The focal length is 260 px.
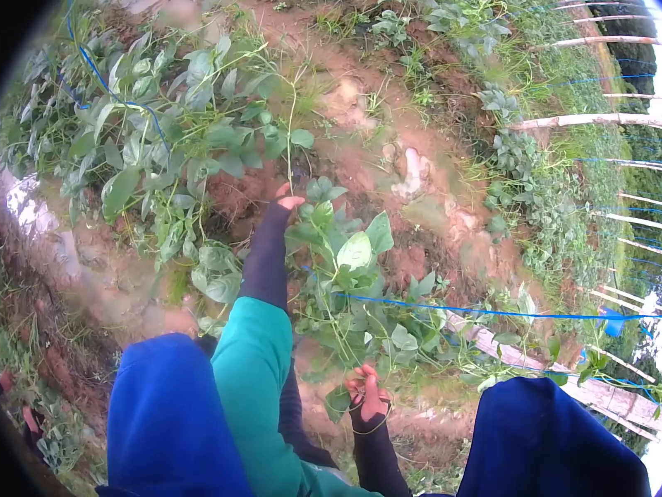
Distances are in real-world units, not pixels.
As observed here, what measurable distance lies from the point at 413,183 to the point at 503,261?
90.6 centimetres

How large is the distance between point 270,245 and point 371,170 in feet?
2.25

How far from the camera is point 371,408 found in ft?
1.21

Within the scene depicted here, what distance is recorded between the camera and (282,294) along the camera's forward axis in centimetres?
41.6

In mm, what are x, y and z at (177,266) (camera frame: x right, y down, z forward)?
(-544, 59, 778)

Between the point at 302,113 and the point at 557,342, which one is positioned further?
the point at 302,113

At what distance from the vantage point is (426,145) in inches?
41.15

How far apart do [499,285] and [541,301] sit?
3.508ft

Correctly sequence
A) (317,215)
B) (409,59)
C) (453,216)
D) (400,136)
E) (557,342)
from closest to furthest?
(557,342), (317,215), (409,59), (400,136), (453,216)

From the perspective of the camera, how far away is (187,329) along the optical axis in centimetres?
84.5

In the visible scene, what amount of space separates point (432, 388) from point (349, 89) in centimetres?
163.8

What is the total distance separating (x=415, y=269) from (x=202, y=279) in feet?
2.58

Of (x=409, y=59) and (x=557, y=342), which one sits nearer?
(x=557, y=342)

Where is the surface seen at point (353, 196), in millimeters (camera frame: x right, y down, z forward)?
(77, -183, 881)

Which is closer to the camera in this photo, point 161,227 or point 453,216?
point 161,227

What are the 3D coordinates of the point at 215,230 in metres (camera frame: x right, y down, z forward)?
(-0.353, -0.057, 0.721)

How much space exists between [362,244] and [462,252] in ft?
3.38

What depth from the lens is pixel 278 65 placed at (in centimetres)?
68.4

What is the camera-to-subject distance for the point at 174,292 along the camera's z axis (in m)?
0.79

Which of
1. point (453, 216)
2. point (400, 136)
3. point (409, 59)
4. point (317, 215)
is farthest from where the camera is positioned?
point (453, 216)

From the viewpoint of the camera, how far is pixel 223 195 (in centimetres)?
74.1

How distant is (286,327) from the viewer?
13.85 inches

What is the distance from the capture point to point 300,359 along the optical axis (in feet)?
3.19
